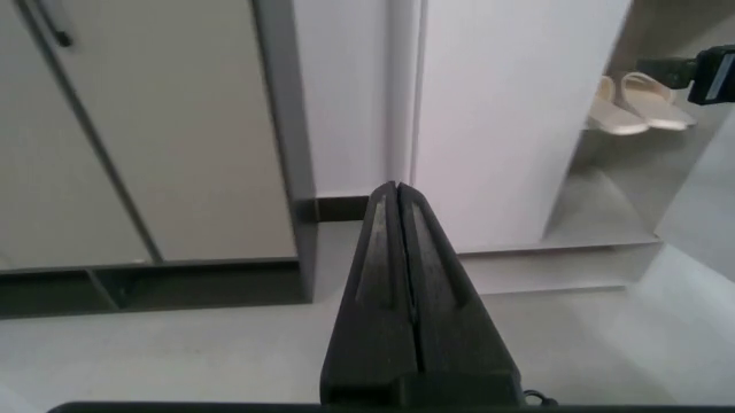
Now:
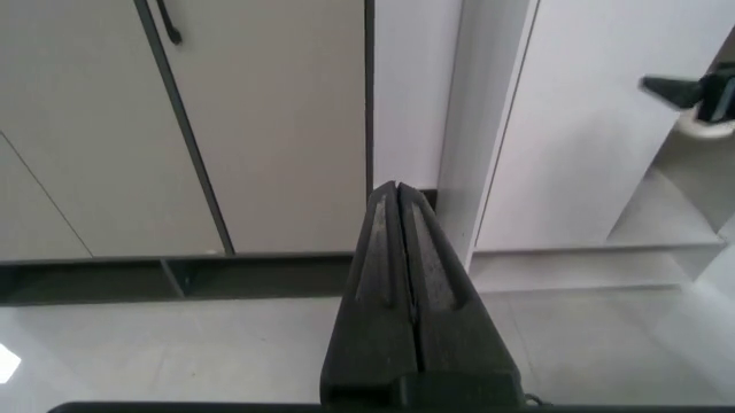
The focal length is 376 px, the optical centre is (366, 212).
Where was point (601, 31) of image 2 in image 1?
[499, 29]
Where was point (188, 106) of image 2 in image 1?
[90, 112]
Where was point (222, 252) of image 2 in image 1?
[149, 261]
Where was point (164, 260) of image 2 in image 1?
[91, 271]
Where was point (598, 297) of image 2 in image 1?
[542, 300]
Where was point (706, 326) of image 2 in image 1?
[647, 326]
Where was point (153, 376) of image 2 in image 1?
[75, 391]
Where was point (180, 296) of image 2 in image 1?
[114, 308]
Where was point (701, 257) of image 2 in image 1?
[642, 257]
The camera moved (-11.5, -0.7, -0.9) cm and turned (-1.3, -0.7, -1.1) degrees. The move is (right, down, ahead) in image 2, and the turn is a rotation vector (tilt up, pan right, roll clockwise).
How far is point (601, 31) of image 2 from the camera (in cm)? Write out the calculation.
Match in image 1: (499, 29)
Lens distortion: small
Without the rotation = (499, 29) rotated by (1.3, 0.7, 1.1) degrees = (509, 20)
Disparity in x = 509 - 601 = -92 px
Pixels from centre = 509 - 366 = 143 px
Depth = (focal length × move right - pixels from centre × move ahead) / disparity = (376 × (-11.5) - 143 × (-0.9)) / (-92) = (-4324 - (-128.7)) / (-92) = -4195.3 / (-92) = 45.6 cm
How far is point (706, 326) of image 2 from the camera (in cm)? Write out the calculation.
Match in image 1: (647, 326)
Lens distortion: small
Without the rotation = (647, 326) rotated by (1.3, 0.7, 1.1) degrees = (650, 323)
Disparity in x = 650 - 706 = -56 px
Pixels from centre = 650 - 366 = 284 px
Depth = (focal length × move right - pixels from centre × move ahead) / disparity = (376 × (-11.5) - 284 × (-0.9)) / (-56) = (-4324 - (-255.6)) / (-56) = -4068.4 / (-56) = 72.7 cm
